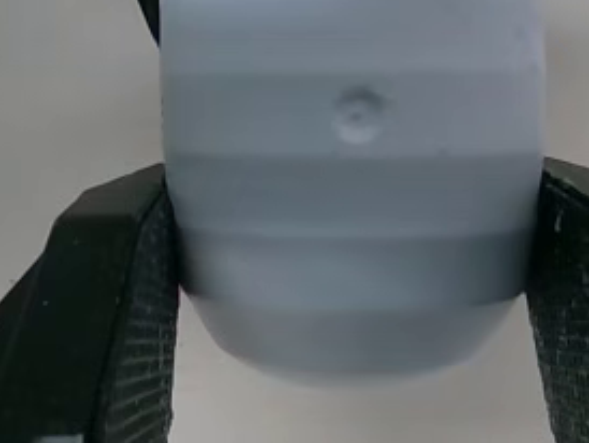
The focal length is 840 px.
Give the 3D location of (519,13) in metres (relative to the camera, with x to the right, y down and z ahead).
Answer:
(0.023, -0.021, 0.083)

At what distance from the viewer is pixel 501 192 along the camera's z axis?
0.280 ft

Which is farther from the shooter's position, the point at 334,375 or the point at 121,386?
the point at 334,375

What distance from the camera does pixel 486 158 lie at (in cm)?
8.4

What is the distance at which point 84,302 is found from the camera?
0.224ft

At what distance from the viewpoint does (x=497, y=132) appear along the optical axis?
0.083m

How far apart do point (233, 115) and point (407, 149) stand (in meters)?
0.017

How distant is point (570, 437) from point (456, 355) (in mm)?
14

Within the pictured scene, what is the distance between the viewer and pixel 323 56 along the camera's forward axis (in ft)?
0.260

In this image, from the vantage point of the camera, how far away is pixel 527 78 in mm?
85

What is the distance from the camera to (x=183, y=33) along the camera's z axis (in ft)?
0.275

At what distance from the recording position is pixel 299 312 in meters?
0.088

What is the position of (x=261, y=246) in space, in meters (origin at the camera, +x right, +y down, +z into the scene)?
(-0.003, 0.002, 0.086)

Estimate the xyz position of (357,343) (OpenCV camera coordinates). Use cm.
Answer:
(0.6, 1.2, 8.9)

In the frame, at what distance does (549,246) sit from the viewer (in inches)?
3.48

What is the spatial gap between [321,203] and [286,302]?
11 millimetres

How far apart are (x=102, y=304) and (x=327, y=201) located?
0.026 meters
